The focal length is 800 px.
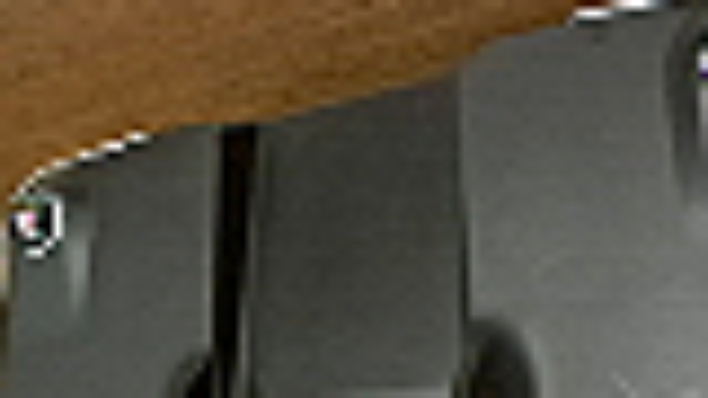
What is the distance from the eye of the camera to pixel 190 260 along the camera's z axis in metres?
0.596

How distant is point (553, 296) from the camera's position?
457 millimetres

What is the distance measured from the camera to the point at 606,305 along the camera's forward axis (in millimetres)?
444

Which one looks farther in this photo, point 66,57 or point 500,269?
point 66,57

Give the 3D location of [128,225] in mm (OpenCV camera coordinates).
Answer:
(-178, 22, 638)

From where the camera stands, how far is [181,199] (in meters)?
0.620

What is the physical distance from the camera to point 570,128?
485 millimetres

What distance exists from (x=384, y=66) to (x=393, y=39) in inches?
1.06

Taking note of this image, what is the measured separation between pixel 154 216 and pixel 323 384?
0.637 feet

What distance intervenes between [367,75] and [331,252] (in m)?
0.292

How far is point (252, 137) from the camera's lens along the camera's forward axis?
64.8 centimetres

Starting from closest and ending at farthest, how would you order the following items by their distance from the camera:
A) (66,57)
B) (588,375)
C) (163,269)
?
(588,375), (163,269), (66,57)

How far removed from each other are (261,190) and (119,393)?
189 millimetres

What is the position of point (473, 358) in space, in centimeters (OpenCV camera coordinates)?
(7.0, 9.4, 46.2)

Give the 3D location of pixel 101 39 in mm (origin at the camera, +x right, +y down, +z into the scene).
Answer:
(-304, -190, 999)

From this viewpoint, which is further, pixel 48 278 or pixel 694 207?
pixel 48 278

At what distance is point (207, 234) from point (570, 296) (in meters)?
0.275

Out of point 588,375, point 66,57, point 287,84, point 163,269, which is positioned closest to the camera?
point 588,375

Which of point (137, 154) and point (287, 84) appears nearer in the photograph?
point (137, 154)

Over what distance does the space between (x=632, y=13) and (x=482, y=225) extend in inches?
6.01

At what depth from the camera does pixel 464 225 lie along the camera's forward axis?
0.499 m

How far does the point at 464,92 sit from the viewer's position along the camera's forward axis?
1.725 ft

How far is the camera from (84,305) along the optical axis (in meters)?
0.636
